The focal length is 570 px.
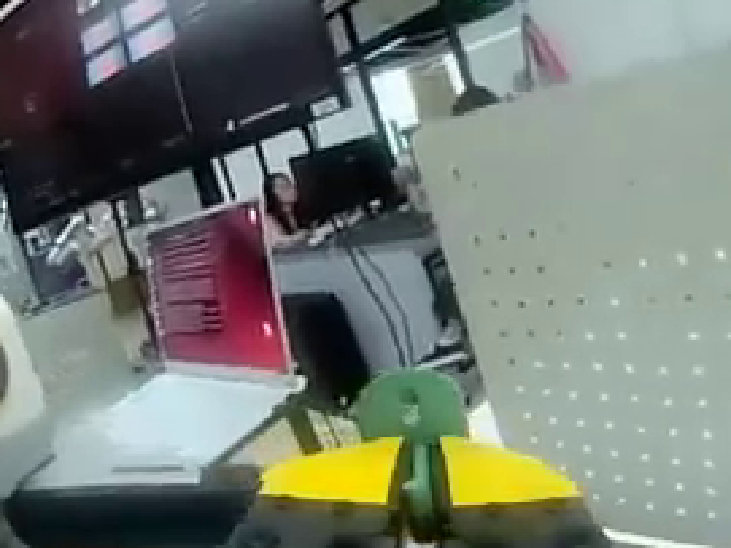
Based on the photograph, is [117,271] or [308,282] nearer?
[308,282]

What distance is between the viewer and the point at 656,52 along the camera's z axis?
2338mm

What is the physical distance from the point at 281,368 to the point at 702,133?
1.901 feet

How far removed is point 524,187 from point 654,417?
0.608 ft

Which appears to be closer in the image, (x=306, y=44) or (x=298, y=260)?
(x=306, y=44)

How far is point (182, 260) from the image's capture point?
85.3 cm

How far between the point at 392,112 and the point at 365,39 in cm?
68.9

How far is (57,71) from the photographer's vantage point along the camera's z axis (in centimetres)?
69.1

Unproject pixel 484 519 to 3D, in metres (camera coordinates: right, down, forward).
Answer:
(0.017, 0.039, 0.082)

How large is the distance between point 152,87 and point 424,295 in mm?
1945

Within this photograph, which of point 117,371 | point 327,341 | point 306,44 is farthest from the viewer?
point 117,371

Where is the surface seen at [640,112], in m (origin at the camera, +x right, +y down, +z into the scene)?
(0.152, -0.086, 0.280)

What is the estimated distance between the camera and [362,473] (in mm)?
96

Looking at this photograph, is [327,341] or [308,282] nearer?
[327,341]

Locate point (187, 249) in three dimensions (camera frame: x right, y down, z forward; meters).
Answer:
(-0.269, -0.030, 0.837)

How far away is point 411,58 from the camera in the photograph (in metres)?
4.297

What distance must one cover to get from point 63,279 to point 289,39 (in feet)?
15.467

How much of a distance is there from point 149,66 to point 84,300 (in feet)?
13.856

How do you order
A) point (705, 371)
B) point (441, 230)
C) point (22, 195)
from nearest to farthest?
point (705, 371)
point (441, 230)
point (22, 195)

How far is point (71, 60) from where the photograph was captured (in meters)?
0.679

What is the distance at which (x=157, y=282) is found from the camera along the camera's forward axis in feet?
3.022

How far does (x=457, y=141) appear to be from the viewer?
39.3 cm

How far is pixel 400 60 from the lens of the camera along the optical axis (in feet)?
14.442
